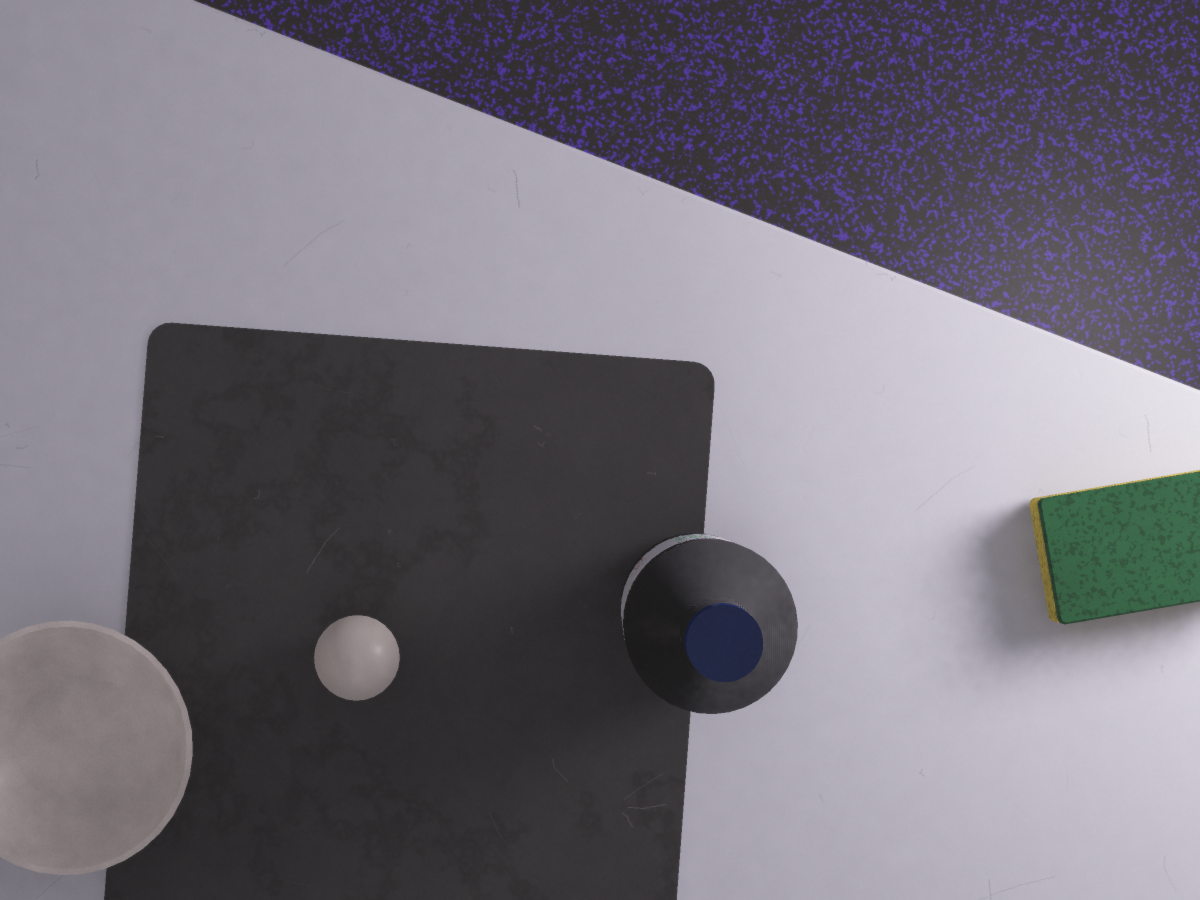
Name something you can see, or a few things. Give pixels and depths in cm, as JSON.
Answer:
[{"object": "bowl", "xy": [86, 747], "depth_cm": 122.6}, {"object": "bottle", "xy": [707, 623], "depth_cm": 93.1}]

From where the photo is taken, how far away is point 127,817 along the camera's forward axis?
3.986ft

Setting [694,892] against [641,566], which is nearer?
[641,566]

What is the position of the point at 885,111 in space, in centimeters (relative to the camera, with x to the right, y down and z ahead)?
(23.8, -28.2, 199.9)

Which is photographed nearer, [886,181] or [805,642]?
[805,642]

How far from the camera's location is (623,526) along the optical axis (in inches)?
48.51

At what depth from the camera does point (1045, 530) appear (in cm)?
120.3

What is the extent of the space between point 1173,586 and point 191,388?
50.9 cm

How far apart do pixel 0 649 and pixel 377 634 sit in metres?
0.188

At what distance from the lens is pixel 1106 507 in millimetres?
1203

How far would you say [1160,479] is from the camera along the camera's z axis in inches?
47.37

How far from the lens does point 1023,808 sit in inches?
48.44

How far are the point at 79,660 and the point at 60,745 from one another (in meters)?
0.046

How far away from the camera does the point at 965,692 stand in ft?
4.040

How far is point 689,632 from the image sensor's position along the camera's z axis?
0.930 m

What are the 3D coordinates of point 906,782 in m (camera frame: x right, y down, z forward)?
(0.157, 0.171, 1.230)

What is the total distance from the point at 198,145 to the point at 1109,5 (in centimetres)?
101.5

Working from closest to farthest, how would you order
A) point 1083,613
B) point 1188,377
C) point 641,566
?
point 641,566, point 1083,613, point 1188,377
